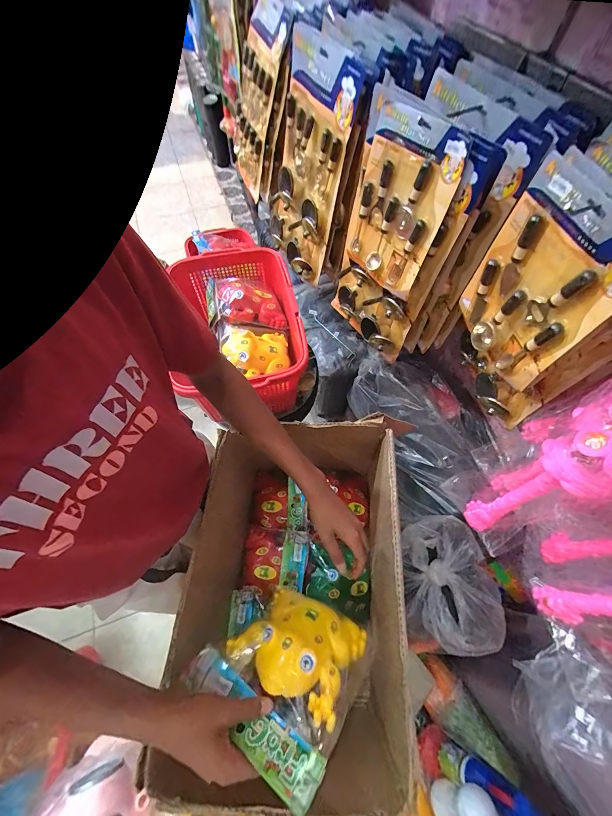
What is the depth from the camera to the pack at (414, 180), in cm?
60.2
